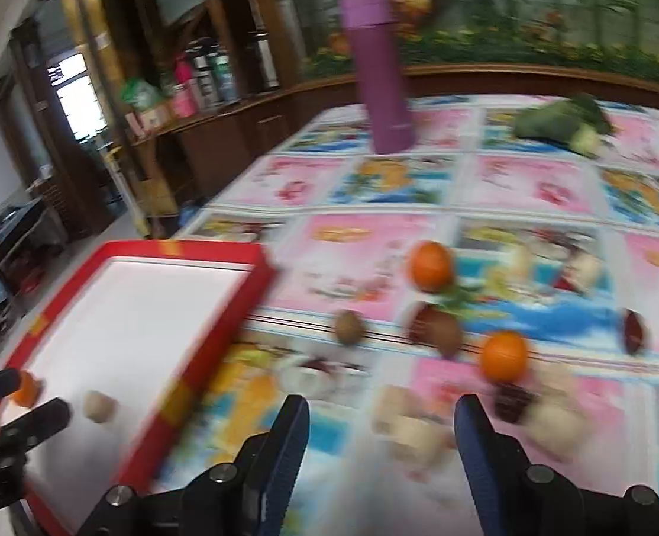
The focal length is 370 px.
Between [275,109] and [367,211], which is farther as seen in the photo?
[275,109]

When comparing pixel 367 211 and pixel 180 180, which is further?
pixel 180 180

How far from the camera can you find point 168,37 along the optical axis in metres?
1.771

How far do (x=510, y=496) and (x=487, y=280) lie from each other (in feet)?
0.637

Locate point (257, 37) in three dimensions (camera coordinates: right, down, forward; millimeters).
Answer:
(-360, -1048, 1397)

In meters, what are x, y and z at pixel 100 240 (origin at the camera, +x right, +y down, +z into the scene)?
(-2.262, -0.339, 3.069)

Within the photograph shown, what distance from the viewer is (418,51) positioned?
1.163m

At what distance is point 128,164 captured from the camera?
6.569 ft

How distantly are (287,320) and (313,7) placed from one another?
147.5 cm

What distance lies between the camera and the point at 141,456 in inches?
6.69

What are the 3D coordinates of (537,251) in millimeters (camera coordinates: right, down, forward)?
(156, -16, 245)

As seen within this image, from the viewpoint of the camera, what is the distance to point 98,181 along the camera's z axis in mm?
3285

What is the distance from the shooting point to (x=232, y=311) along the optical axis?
0.826 ft

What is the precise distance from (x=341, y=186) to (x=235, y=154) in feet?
4.297

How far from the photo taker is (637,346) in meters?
0.146

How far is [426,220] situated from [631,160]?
307 mm

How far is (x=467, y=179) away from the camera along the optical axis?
356 mm

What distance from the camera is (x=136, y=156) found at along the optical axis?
6.427 ft

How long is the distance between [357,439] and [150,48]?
240.2cm

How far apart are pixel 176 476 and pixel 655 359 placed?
297mm

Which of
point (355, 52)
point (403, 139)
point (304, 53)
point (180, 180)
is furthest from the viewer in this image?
point (180, 180)

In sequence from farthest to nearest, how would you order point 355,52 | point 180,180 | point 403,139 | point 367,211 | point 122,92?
point 180,180 > point 122,92 > point 403,139 > point 355,52 > point 367,211

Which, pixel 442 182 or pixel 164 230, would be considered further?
pixel 164 230
